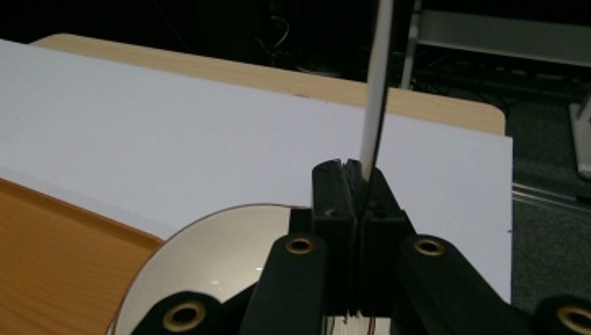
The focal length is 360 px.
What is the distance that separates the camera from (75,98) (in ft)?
1.486

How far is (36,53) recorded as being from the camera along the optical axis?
57.1 cm

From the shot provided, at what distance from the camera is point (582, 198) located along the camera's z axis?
1142 mm

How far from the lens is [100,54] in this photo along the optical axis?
59.6 cm

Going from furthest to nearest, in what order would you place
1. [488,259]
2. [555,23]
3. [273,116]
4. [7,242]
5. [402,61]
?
[402,61], [555,23], [273,116], [7,242], [488,259]

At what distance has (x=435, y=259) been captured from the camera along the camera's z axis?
0.215 feet

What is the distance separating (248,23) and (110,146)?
4.085ft

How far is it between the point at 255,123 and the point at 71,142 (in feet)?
0.643

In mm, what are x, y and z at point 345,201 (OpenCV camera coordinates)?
(12, 8, 87)

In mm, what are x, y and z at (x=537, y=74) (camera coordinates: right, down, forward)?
(1238, -475, 1749)

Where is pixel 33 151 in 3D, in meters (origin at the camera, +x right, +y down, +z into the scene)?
(-0.271, -0.017, 0.373)

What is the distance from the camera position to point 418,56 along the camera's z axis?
5.939 ft

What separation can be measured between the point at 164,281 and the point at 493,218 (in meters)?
0.240

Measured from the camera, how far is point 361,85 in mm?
478

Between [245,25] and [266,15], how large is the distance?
0.247 metres

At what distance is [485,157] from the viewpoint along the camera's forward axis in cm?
32.5

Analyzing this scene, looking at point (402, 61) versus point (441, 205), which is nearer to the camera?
point (441, 205)

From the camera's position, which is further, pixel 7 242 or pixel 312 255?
pixel 7 242

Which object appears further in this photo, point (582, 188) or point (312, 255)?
point (582, 188)

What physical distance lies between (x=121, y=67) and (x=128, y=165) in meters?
0.233

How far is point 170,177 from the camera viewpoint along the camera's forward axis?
330 millimetres

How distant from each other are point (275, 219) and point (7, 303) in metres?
0.195

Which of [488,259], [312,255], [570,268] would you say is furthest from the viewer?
[570,268]
